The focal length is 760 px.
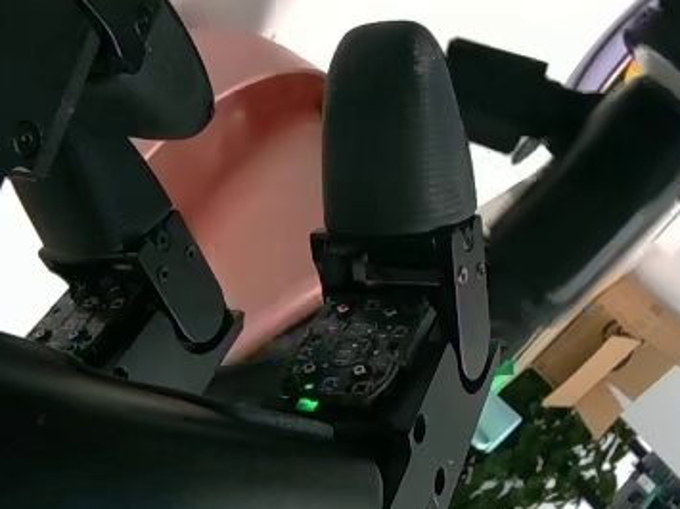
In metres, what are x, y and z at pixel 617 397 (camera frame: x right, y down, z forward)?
(0.831, 0.427, 2.189)

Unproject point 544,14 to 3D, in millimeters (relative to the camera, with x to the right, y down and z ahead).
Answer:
(155, -182, 565)

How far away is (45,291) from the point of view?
14.71 inches

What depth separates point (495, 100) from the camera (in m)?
0.28

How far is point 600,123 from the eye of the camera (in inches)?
9.86

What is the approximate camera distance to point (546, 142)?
0.894ft

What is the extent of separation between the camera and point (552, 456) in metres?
3.68

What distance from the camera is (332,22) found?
15.08 inches

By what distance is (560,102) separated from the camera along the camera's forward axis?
0.27m

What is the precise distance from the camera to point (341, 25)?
391mm

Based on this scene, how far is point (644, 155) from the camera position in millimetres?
240
